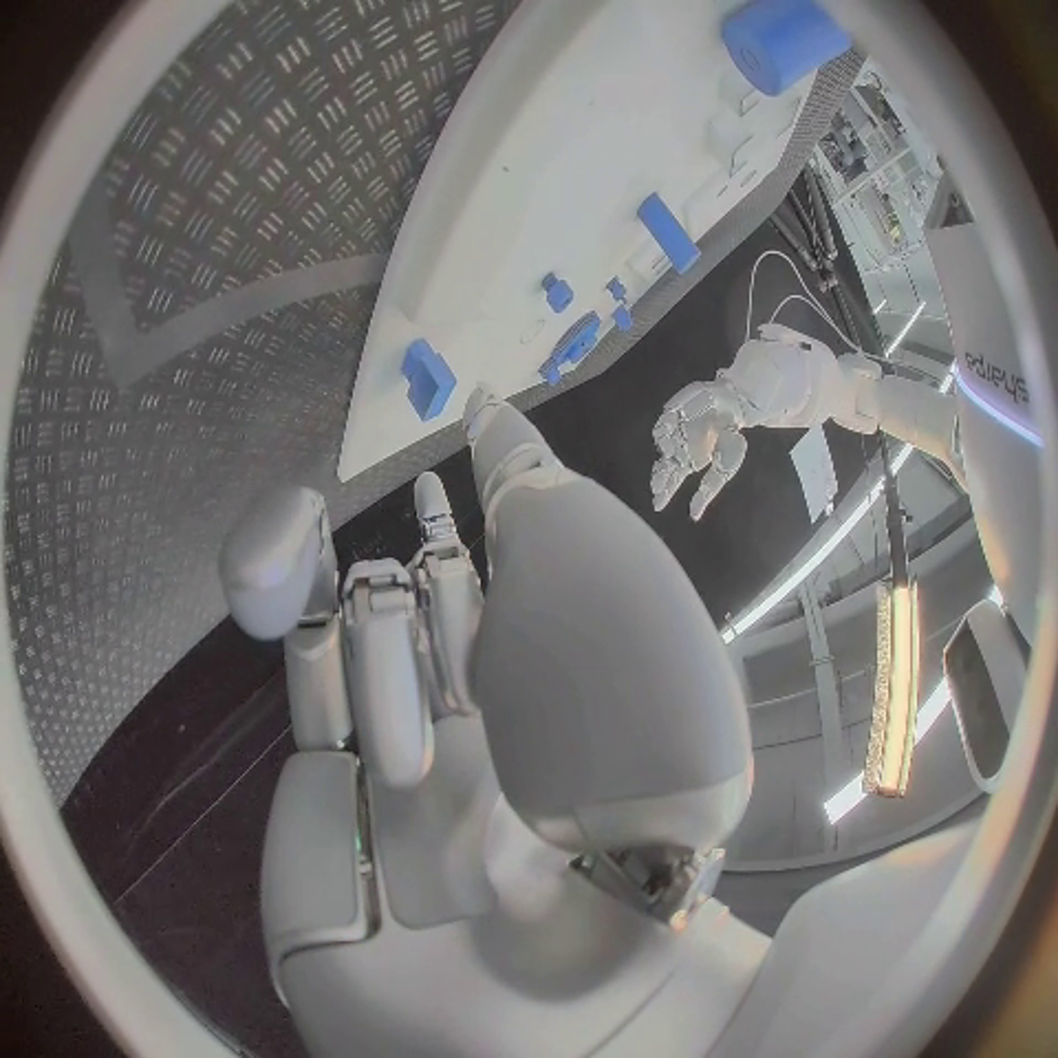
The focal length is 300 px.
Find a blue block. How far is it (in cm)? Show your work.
Location: (430, 380)
Endpoints: (409, 388), (447, 365)
Size in pixels = √((447 − 409)² + (388 − 365)²) = 44 px
Physical size ≈ 2.0 cm
Distance = focal length × physical size / size in pixels = 300 × 2.0 / 44 = 13.6 cm
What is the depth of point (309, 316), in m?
0.077
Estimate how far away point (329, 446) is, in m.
0.145
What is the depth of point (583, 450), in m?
1.129
